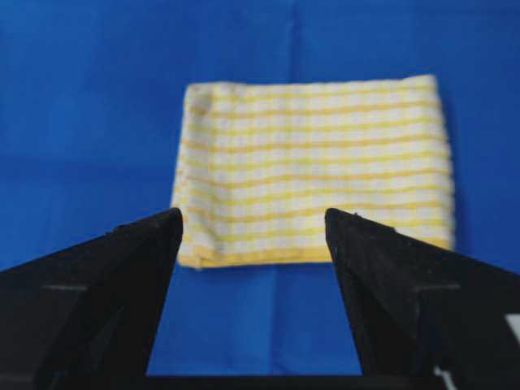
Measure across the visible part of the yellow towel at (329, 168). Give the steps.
Actual size ≈ 17.9 cm
Edges: (176, 176), (449, 163)
Size in pixels = sqrt((449 - 176)^2 + (176 - 163)^2) = 273 px
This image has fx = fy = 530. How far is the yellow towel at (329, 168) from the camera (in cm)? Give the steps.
Depth = focal length * actual size / size in pixels = 530 * 17.9 / 273 = 34.8 cm
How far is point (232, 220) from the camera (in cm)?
33.9
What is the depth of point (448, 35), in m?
0.395
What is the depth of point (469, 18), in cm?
40.2
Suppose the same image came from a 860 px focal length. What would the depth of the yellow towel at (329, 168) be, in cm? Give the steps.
Depth = focal length * actual size / size in pixels = 860 * 17.9 / 273 = 56.4 cm
